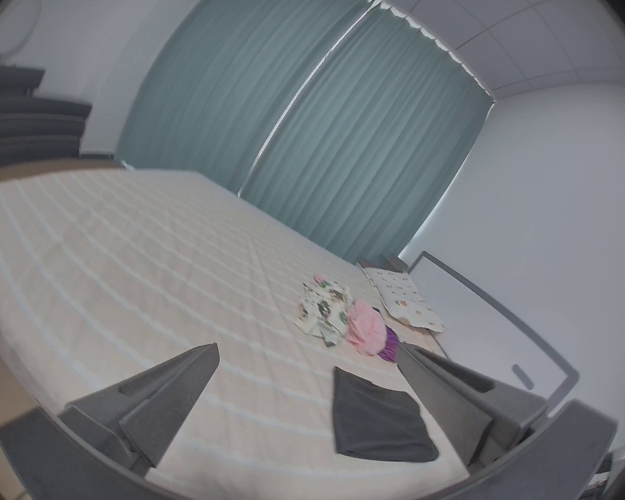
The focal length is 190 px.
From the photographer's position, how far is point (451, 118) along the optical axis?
148.9 centimetres

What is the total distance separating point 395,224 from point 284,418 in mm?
1924

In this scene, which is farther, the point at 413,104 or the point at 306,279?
the point at 413,104

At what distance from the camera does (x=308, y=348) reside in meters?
0.478

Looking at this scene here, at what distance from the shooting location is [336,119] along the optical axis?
1509mm

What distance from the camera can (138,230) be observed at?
0.433 metres

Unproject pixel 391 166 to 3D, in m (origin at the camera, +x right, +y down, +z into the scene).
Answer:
(0.744, -0.791, 1.672)

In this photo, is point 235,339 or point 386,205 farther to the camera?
point 386,205

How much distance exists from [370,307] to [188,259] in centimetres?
65.6

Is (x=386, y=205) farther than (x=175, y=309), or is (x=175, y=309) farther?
(x=386, y=205)

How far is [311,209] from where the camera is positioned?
5.885 ft

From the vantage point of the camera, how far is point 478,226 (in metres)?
1.194

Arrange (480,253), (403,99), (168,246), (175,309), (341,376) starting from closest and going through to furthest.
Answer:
(175,309), (341,376), (168,246), (480,253), (403,99)

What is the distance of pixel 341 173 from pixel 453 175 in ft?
4.021

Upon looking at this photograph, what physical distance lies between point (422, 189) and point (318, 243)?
1.200 meters

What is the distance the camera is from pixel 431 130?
1.547 meters

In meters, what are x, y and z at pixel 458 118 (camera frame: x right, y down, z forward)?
(1.536, -1.374, 1.485)

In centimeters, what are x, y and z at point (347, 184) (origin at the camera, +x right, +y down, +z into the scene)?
(32.6, -60.2, 172.4)

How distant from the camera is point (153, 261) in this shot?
1.289ft

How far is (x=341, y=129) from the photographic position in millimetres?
1544

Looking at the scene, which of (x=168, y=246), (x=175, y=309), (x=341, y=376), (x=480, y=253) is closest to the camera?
(x=175, y=309)

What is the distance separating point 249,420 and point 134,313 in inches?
11.08

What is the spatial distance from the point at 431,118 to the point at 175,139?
2.507 metres
